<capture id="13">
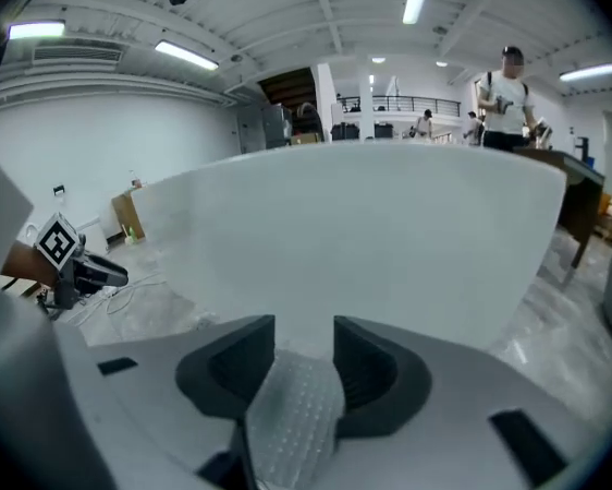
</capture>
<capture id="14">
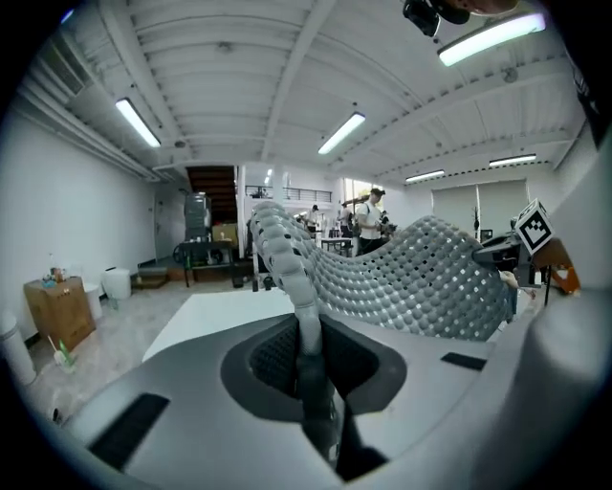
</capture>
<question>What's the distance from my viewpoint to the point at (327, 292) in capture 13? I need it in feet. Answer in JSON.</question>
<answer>{"estimate_ft": 1.3}</answer>
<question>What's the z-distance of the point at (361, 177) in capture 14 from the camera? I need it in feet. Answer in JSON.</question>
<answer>{"estimate_ft": 13.0}</answer>
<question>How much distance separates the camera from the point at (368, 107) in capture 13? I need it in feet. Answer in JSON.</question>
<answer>{"estimate_ft": 6.7}</answer>
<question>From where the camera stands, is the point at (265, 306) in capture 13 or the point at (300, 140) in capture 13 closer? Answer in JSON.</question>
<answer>{"estimate": "point at (265, 306) in capture 13"}</answer>
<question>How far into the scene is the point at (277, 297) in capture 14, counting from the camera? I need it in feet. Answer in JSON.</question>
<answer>{"estimate_ft": 3.0}</answer>
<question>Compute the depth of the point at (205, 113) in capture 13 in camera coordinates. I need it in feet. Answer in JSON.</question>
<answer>{"estimate_ft": 8.7}</answer>
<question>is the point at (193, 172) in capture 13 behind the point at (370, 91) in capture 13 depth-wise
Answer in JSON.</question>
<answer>{"estimate": false}</answer>
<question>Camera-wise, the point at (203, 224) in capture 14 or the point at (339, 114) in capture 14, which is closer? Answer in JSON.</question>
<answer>{"estimate": "point at (339, 114) in capture 14"}</answer>
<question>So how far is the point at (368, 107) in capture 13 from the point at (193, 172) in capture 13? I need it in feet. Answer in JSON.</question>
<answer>{"estimate_ft": 9.6}</answer>
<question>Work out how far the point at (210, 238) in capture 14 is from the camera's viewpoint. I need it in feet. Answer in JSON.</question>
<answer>{"estimate_ft": 8.7}</answer>
